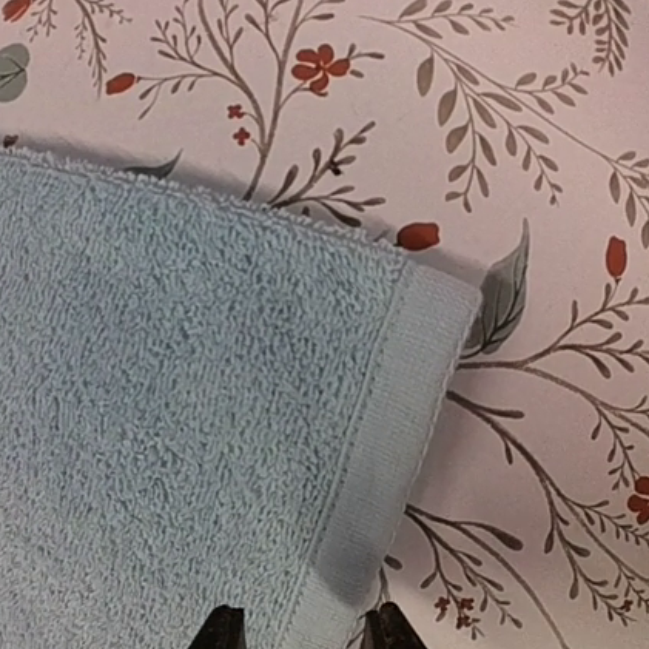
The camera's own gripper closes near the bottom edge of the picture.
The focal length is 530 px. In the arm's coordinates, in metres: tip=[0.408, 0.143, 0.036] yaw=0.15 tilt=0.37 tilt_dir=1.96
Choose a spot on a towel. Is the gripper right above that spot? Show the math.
Towel: at (114, 406)
Going straight down, the gripper lands at: (313, 564)
Error right in the picture ≈ -0.048 m
Error up in the picture ≈ 0.040 m
Picture right, in the arm's axes = (cos(yaw), sin(yaw)) = (cos(0.15), sin(0.15)) = (0.989, 0.149)
Picture up, in the arm's axes = (-sin(yaw), cos(yaw)) = (-0.149, 0.989)
Move = error right × picture right + error up × picture up = -0.048 × (0.989, 0.149) + 0.040 × (-0.149, 0.989) = (-0.053, 0.032) m
Target = tip + move = (0.408, 0.143) + (-0.053, 0.032) = (0.355, 0.175) m
Length of the move = √((-0.053)² + 0.032²) = 0.062 m
Lined up (within 0.02 m)? 0.062 ≥ 0.02, so no
